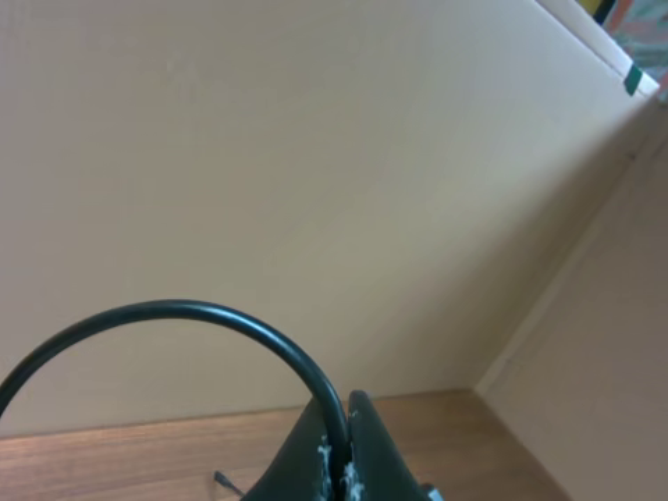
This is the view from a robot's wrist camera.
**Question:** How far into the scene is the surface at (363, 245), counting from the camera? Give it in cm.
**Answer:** Approximately 67.0 centimetres.

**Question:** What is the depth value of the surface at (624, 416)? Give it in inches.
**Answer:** About 32.1 inches from the camera.

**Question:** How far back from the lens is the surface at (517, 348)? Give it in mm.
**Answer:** Around 1026 millimetres.

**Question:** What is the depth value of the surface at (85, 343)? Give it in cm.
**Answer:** Estimated at 55.4 centimetres.

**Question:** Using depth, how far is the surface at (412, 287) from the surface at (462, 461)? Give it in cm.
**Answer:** Somewhere around 38.2 centimetres.

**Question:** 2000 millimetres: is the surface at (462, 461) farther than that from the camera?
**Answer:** no

